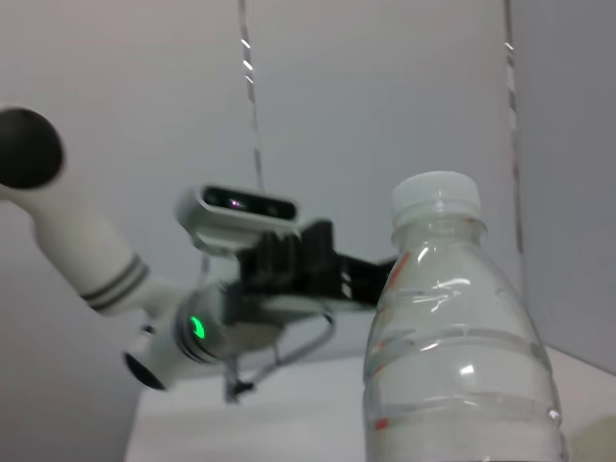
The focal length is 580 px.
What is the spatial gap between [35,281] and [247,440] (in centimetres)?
38.5

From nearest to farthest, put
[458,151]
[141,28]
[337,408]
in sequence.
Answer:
[337,408] < [141,28] < [458,151]

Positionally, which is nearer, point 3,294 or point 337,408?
point 337,408

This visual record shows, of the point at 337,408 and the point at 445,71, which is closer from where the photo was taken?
the point at 337,408

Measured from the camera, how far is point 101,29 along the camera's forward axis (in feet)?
2.570

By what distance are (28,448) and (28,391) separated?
83 mm

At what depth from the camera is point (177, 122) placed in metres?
0.816

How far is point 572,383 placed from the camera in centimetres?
72.7

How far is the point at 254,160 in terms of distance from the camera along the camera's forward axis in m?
0.841

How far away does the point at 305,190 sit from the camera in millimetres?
860

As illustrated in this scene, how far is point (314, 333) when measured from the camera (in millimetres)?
886

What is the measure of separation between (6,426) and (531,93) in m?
0.869

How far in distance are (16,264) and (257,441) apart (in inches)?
16.53

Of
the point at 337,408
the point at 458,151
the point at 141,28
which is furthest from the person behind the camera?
the point at 458,151

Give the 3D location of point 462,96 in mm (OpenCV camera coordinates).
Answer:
(224, -206, 886)

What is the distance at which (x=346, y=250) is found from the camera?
881mm

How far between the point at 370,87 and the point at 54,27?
0.435 metres

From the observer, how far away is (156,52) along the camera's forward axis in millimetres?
799

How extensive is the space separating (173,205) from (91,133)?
14.4 cm

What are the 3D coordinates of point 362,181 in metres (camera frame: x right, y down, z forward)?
(0.072, -0.077, 0.874)

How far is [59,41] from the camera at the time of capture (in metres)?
0.775

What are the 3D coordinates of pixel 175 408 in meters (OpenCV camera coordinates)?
(-0.174, 0.220, 0.735)
